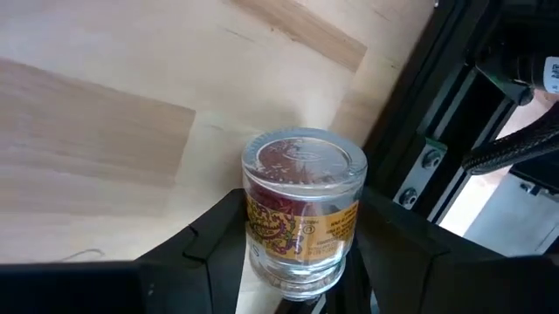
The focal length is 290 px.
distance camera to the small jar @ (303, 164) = 9.0 centimeters
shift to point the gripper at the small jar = left by 0.3 centimeters and up by 2.1 centimeters
